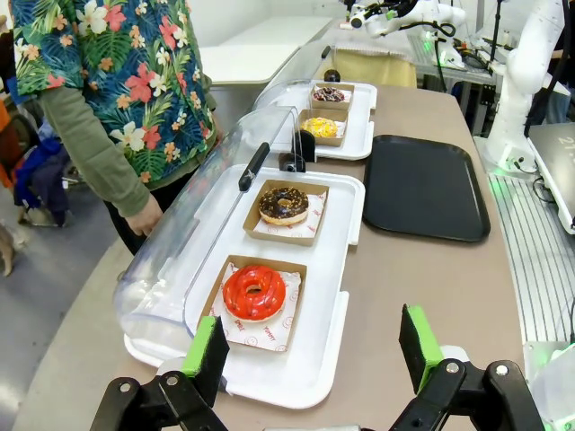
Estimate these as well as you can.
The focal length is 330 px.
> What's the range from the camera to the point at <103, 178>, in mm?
around 564 mm
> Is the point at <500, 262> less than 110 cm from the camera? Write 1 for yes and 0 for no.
1
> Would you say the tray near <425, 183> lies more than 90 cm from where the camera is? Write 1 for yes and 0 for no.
0
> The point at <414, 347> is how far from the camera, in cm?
around 11.1 cm
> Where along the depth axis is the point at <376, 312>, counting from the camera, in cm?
around 46.3 cm
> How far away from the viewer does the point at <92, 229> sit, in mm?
around 1907 mm
